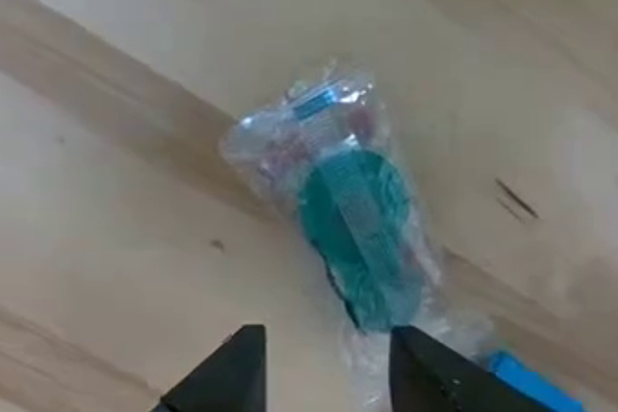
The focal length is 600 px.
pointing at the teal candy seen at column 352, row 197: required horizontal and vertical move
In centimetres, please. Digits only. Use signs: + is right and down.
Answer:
[0.4, -2.1]
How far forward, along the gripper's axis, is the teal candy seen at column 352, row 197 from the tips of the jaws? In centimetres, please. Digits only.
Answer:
3.5
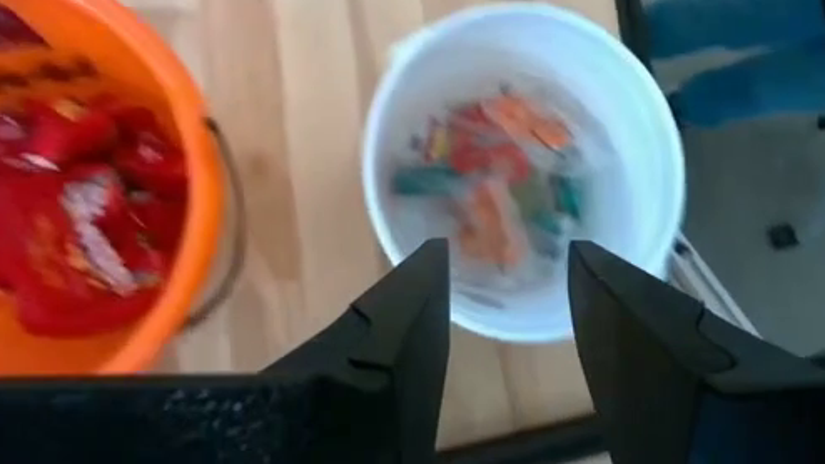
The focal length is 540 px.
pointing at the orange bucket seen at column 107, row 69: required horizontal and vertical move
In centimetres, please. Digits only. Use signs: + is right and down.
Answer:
[-16.7, -1.6]
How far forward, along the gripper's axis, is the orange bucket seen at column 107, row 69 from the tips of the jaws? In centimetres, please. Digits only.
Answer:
14.0
